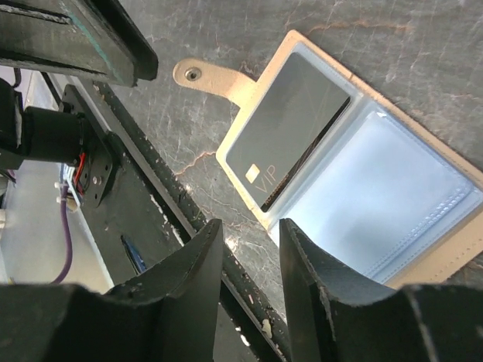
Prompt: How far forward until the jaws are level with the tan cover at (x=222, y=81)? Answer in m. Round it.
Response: 0.12

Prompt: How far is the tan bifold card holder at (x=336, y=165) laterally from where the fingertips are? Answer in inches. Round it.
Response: right: 2

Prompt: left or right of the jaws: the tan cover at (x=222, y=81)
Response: left

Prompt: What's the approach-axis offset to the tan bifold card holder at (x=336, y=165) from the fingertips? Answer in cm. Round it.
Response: 4

